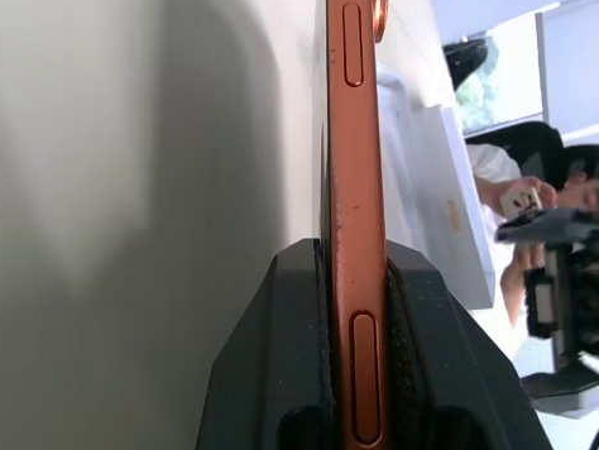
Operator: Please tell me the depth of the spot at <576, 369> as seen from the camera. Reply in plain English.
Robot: Roughly 243 millimetres from the viewpoint.
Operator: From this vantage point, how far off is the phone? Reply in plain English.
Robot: Close to 75 millimetres.
